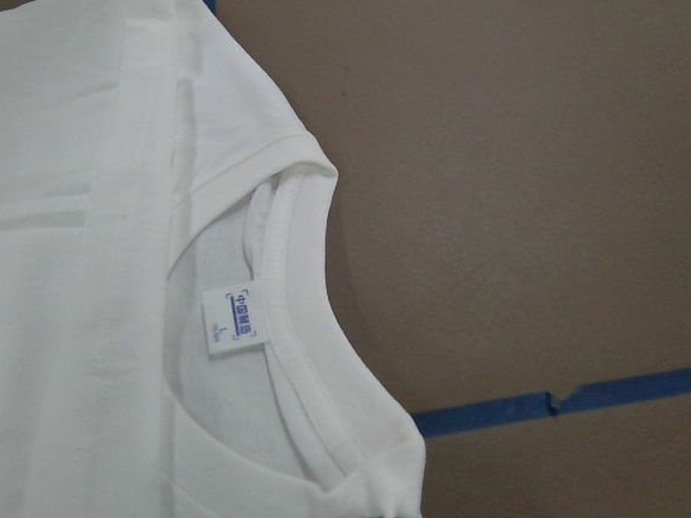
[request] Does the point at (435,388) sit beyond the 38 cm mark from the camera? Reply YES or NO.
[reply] NO
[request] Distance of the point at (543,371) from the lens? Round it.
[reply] 22 cm
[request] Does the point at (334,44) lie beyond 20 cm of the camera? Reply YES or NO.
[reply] YES
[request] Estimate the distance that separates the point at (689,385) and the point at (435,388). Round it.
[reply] 10 cm
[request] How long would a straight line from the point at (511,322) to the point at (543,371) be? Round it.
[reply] 2 cm
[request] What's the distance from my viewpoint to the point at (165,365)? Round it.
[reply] 22 cm
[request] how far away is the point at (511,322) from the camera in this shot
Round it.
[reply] 23 cm
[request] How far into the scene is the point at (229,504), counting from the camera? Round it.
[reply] 20 cm
